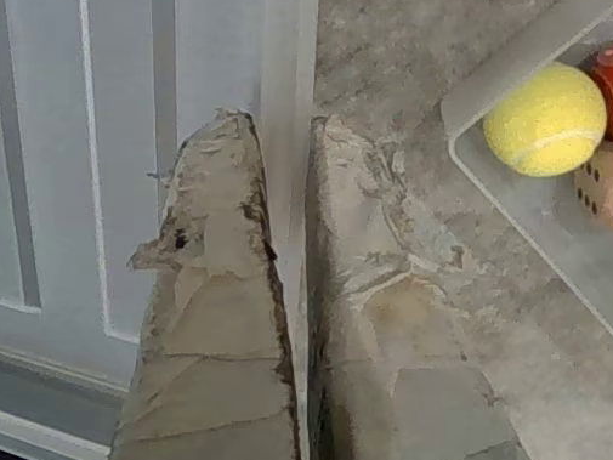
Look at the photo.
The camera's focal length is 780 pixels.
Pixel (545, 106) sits 16.8 in from the camera.
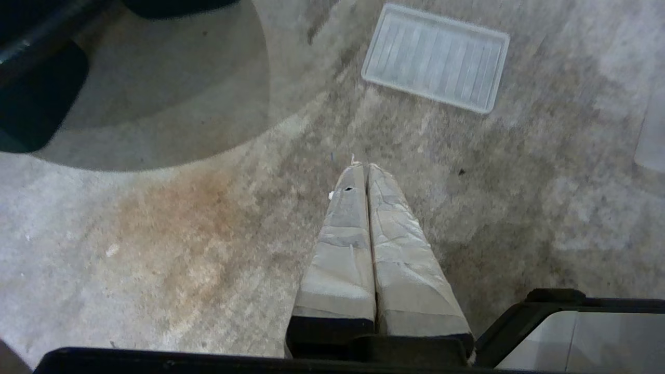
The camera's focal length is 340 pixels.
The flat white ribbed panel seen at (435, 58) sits 27.0 in from the camera.
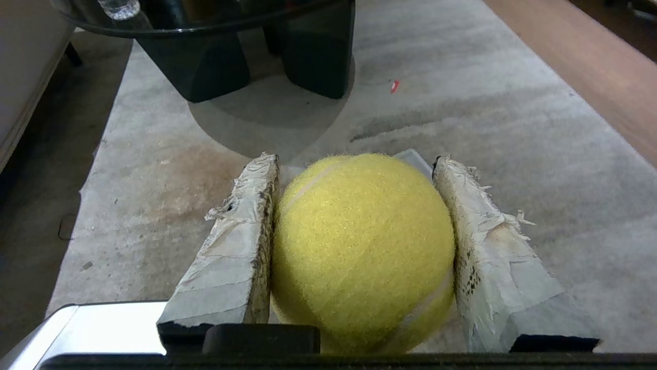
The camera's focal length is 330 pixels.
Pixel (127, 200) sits 36.7 in from the camera.
